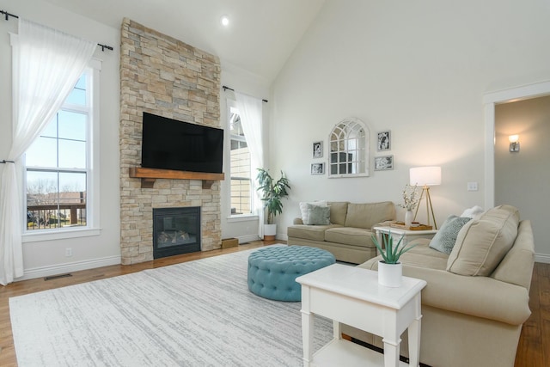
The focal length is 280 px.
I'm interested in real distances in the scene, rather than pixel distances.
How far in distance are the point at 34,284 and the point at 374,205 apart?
4879mm

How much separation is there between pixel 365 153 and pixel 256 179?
8.22ft

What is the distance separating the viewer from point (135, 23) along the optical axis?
4.44 metres

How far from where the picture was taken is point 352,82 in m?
5.37

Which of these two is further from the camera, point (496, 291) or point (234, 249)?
point (234, 249)

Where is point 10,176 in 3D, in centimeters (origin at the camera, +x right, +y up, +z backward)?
(-325, 8, -347)

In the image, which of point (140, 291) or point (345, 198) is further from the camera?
point (345, 198)

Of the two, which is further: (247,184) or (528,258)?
(247,184)

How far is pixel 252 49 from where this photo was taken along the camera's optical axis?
588 centimetres

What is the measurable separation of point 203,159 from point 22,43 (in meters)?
2.84

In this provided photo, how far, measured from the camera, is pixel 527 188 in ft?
14.7

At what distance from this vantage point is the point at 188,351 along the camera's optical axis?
2006mm

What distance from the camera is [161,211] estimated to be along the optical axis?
4.82 m

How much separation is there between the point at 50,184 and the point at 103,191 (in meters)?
0.64

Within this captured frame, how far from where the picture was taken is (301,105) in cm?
622

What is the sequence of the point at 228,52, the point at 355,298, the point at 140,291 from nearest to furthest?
the point at 355,298
the point at 140,291
the point at 228,52

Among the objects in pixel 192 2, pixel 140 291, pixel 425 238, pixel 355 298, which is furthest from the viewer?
pixel 192 2

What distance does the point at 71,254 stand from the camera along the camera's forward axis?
3990 mm

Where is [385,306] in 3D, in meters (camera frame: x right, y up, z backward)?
(0.52, -0.58, -1.32)

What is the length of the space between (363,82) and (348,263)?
325 cm

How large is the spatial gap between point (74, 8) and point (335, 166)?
4809mm

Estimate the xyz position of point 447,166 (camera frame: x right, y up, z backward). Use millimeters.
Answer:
(2616, 261, -4293)

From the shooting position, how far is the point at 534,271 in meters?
3.91
